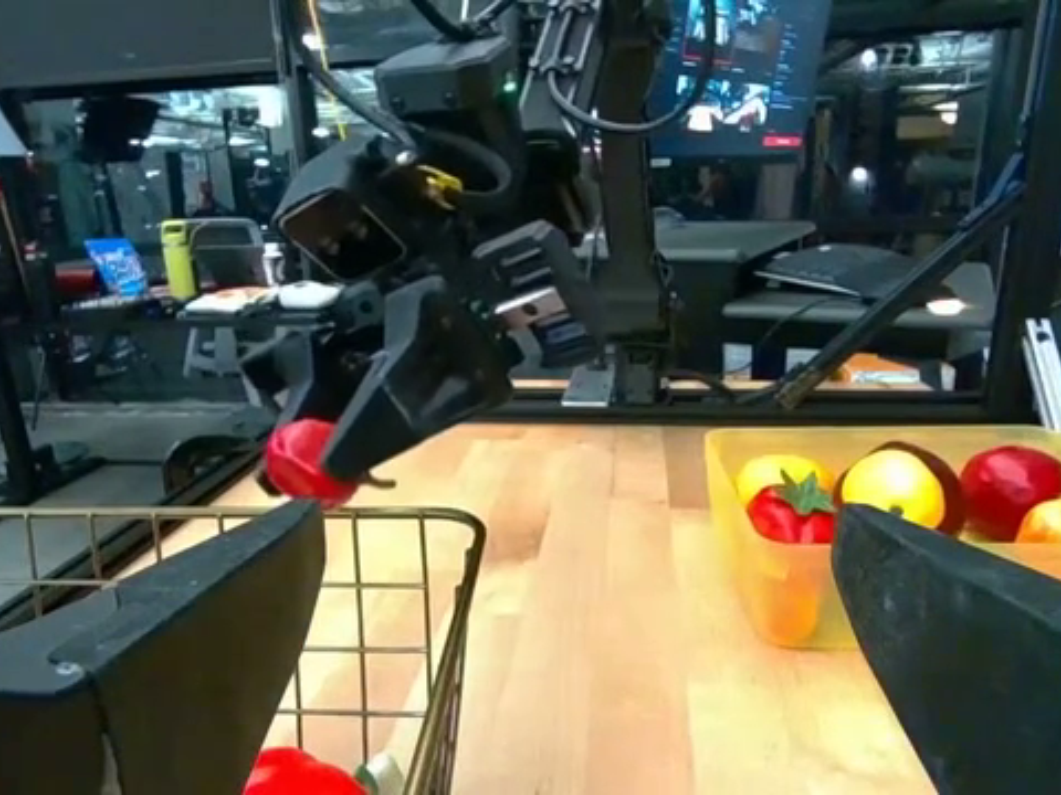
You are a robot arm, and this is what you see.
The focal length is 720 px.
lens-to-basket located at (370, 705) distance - 364 millimetres
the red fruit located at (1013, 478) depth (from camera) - 399 millimetres
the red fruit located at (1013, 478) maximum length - 54 millimetres
